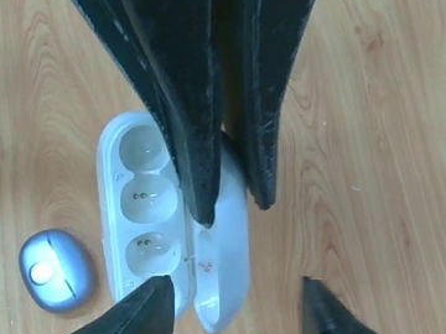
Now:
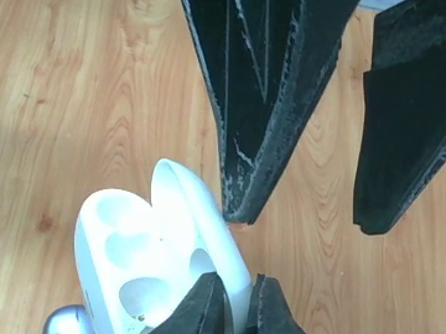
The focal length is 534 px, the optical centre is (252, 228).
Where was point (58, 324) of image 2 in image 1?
[33, 255]
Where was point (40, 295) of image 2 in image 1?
[7, 229]
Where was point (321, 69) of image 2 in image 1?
moved
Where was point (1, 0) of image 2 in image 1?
out of view
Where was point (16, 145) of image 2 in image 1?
out of view
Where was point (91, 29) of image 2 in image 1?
out of view
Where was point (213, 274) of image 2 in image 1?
moved
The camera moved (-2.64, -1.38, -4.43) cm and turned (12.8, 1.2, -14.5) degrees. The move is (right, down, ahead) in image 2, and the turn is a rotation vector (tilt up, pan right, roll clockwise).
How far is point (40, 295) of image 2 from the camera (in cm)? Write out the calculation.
In image 1: (7, 229)
Lens distortion: small
With the camera's turn undone = (7, 229) rotated by (-12.8, -1.2, 14.5) degrees = (-17, 284)
Disparity in x = -17 - 40 = -57 px
Pixels from centre = -17 - 252 = -269 px
Depth = (focal length · move right - pixels from centre · move ahead) / disparity = (534 · (-2.64) - (-269) · (-4.43)) / (-57) = (-1409.76 - 1191.67) / (-57) = -2601.43 / (-57) = 45.6 cm
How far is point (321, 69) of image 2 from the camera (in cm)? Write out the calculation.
In image 1: it moved, so can't triangulate
Depth by eye ≈ 12.1 cm
